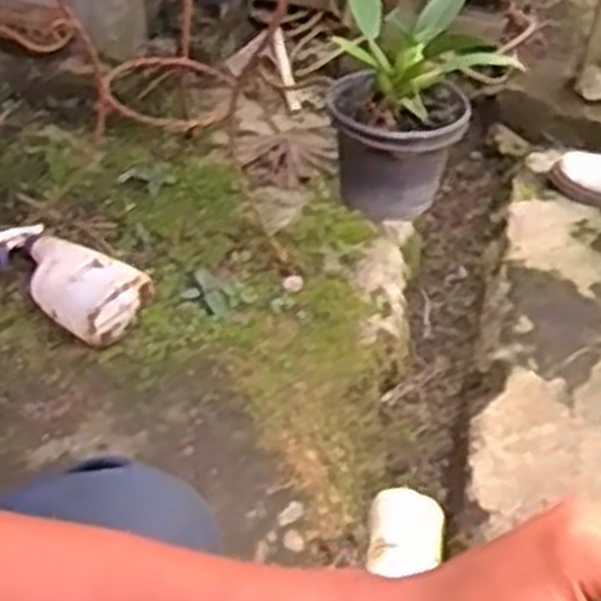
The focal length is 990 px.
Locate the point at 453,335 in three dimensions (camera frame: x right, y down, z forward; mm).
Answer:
(227, 51, 1495)

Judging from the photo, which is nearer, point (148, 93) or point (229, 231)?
point (229, 231)

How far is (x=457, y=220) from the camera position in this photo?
1723 millimetres

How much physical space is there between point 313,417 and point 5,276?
461mm

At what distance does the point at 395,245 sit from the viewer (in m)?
1.530

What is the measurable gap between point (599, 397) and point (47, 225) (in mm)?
793

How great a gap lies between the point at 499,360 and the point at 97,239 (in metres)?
0.588

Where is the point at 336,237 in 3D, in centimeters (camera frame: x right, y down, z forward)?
(5.4, -9.5, 150.6)

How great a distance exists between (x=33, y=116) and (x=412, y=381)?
77.6 centimetres

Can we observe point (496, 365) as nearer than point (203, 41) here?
Yes

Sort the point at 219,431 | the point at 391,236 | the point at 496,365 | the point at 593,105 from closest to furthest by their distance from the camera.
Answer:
the point at 219,431 → the point at 496,365 → the point at 391,236 → the point at 593,105

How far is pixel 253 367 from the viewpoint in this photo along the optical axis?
4.176 feet

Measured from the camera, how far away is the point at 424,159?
1.147 meters

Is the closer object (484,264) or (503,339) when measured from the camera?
(503,339)

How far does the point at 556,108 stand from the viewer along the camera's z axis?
1793 millimetres

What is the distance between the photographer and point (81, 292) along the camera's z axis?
122.8cm

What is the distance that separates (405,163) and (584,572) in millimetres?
829

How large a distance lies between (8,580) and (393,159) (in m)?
0.821

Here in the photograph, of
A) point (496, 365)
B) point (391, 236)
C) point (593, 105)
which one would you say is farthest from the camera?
point (593, 105)

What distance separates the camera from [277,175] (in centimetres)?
162.5

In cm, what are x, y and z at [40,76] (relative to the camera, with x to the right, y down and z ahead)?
(-44.2, -38.1, 165.5)

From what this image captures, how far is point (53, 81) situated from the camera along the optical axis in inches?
65.17

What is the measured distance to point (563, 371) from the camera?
1.335 m
